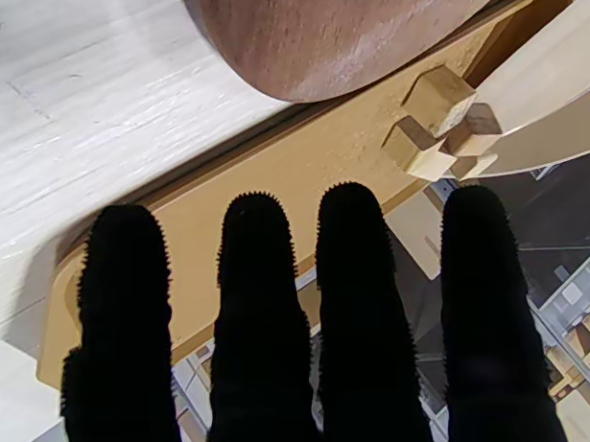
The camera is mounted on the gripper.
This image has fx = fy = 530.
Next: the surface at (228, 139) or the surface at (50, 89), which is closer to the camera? Pretty sure it's the surface at (50, 89).
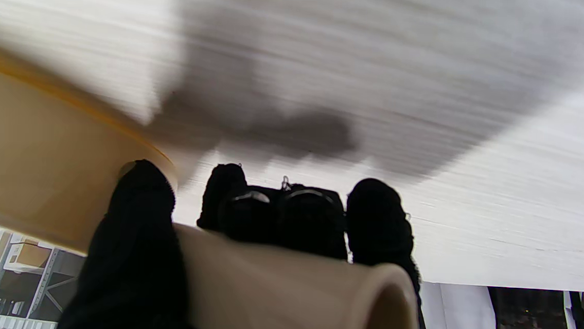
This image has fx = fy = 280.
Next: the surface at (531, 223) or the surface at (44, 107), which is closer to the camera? Pretty sure it's the surface at (44, 107).
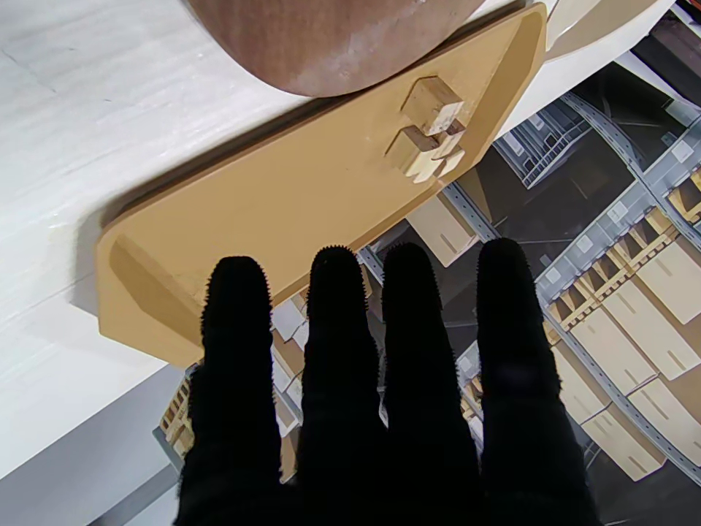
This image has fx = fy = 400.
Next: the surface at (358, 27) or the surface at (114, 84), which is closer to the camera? Pretty sure it's the surface at (114, 84).
